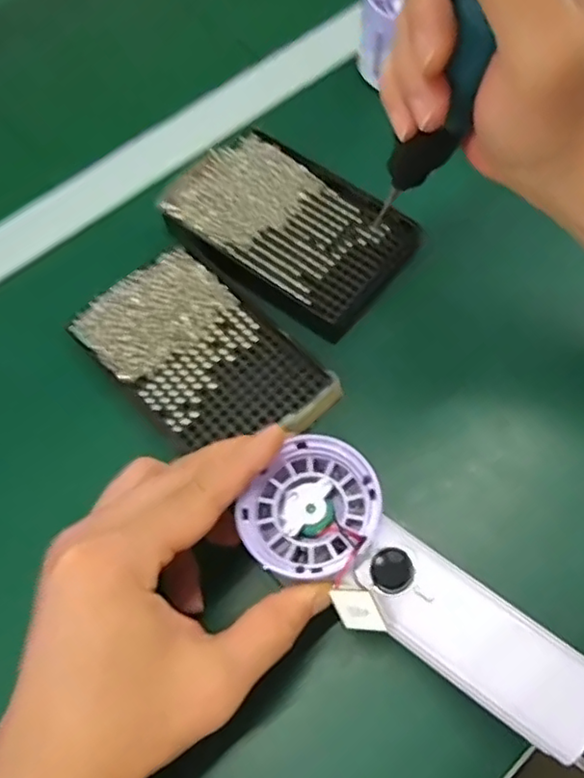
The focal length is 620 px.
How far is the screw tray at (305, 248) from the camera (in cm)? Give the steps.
Edges: (193, 164), (384, 289)
True size ≈ 14.2 cm
Size in the image = √((384 - 193)² + (289 - 164)²) = 228 px
Distance = focal length · true size / size in the image = 620 · 14.2 / 228 = 38.6 cm
